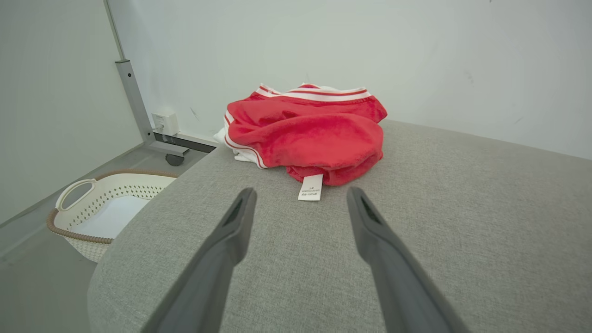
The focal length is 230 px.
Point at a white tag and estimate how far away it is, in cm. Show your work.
Location: (311, 187)
Opposite edges: (309, 201), (311, 176)
Size in the image = √((311 - 309)² + (201 - 176)²) = 25 px
Actual size ≈ 2.8 cm
Depth = focal length × actual size / size in the image = 230 × 2.8 / 25 = 25.8 cm
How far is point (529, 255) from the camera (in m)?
0.193
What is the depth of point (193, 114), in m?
0.913
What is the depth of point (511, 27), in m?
0.475
